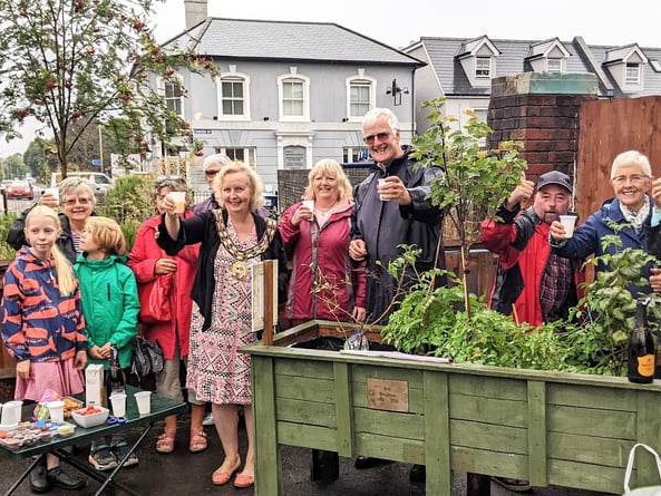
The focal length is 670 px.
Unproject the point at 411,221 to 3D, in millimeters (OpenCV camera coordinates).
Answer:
(487, -160, 4007)

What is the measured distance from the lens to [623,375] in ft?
9.20

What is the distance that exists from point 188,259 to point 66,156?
8.33 feet

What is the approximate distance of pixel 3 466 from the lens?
4.47 metres

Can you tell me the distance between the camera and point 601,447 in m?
2.67

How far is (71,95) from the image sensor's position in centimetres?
617

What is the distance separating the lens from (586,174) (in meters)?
5.51

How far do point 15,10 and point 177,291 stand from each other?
319 centimetres

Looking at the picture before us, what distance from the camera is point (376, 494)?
4014mm

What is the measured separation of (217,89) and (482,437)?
25460 millimetres

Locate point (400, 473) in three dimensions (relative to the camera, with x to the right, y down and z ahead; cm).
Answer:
(45, 144, 428)

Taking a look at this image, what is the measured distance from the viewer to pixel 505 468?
2.84 m

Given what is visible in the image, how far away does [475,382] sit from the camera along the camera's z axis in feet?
9.37

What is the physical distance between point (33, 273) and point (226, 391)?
1.34 metres

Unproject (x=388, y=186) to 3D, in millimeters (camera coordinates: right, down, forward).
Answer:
(296, -313, 3412)

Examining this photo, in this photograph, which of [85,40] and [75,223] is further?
[85,40]

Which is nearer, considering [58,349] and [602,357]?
[602,357]

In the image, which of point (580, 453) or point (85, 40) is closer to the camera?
point (580, 453)

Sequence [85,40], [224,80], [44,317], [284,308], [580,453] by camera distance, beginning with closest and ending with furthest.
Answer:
1. [580,453]
2. [44,317]
3. [284,308]
4. [85,40]
5. [224,80]

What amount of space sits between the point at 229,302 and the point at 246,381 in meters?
0.49

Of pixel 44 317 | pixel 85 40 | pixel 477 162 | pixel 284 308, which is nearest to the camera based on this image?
pixel 477 162

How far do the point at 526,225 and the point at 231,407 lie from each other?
2092mm

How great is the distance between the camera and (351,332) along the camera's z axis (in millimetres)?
3845
